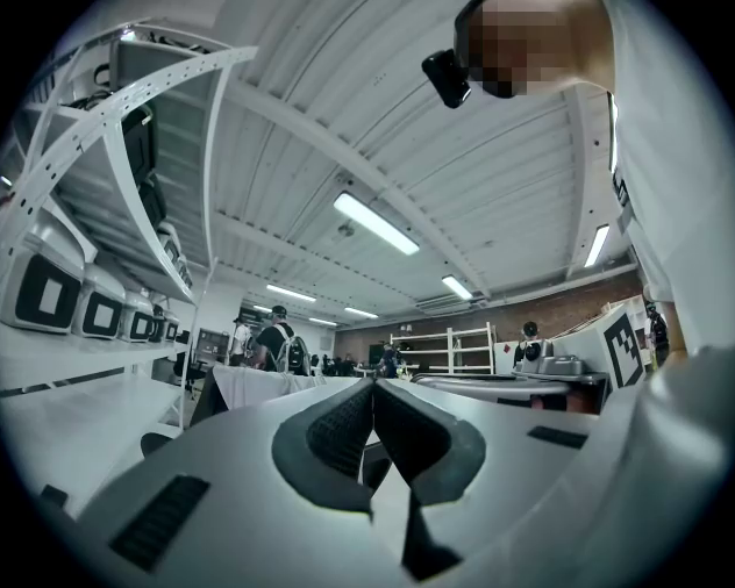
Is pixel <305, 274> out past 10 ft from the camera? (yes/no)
yes
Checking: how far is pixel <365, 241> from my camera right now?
That's 8.9 ft.
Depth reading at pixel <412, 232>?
Close to 7.9 ft.
